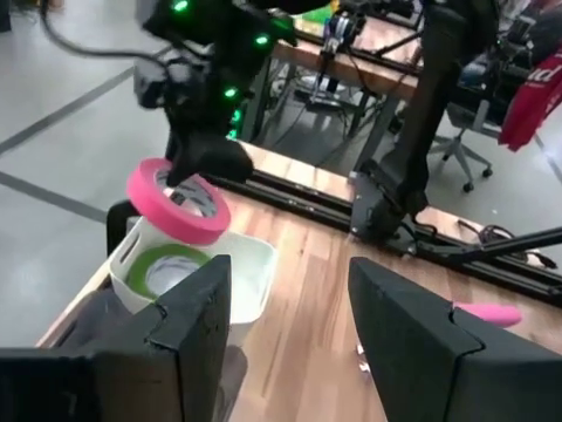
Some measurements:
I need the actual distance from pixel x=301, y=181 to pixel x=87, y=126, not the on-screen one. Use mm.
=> I'd say 1975 millimetres.
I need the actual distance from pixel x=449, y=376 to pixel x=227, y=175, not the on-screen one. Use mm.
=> I'd say 323 millimetres.
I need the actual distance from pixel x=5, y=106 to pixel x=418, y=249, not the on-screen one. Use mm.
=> I'd say 2570 millimetres.
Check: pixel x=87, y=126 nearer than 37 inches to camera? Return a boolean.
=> false
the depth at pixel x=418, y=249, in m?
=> The depth is 0.732 metres.
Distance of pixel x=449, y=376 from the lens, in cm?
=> About 6.2 centimetres from the camera.
